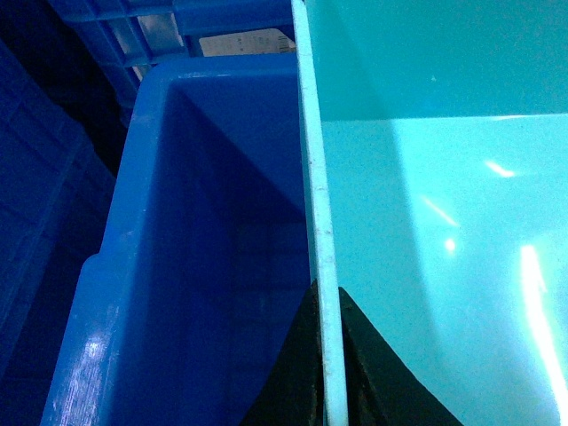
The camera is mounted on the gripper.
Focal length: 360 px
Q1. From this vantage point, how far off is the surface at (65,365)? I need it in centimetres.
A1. The depth is 12.5 cm.

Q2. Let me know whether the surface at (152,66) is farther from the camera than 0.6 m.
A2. No.

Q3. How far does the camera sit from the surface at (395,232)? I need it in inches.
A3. 7.1 in, roughly.

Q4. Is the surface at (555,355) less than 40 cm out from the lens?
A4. Yes.

